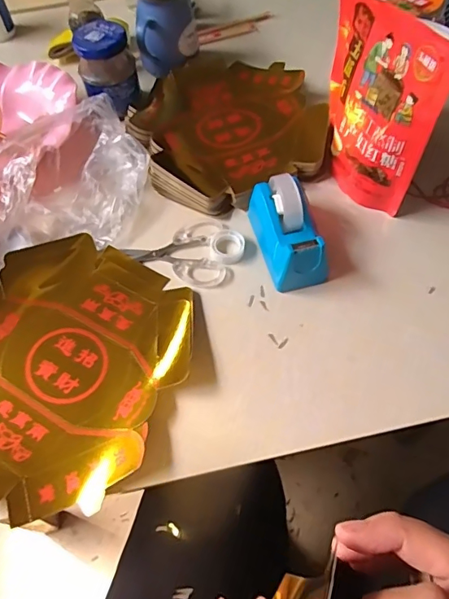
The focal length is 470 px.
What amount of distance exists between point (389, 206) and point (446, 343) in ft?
0.52

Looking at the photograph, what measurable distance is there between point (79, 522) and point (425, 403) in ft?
2.27

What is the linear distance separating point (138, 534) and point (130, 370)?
0.562ft

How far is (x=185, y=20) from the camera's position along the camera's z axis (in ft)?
1.98

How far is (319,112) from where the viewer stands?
55.7 centimetres

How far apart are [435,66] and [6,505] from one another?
1.584ft

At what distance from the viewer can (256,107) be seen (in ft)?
1.93

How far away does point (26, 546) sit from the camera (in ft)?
2.76

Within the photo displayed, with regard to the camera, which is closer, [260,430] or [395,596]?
[395,596]

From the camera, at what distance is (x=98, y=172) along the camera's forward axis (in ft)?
1.70

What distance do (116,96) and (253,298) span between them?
0.32 meters

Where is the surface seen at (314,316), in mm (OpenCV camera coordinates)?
(87, 16, 459)

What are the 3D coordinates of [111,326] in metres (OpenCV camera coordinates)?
(-0.111, 0.026, 0.457)

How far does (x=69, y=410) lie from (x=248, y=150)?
1.142 ft

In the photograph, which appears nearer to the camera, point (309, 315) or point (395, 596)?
point (395, 596)

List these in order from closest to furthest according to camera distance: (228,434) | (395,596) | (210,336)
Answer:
(395,596)
(228,434)
(210,336)

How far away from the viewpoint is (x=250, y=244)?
0.50 meters

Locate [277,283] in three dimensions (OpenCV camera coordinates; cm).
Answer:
(5.3, -1.6, 46.7)

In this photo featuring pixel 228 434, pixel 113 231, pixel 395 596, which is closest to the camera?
pixel 395 596

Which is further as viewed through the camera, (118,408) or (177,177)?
(177,177)

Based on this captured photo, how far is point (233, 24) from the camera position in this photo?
721 mm

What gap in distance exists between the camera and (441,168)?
54.4 cm

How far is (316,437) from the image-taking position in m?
0.40
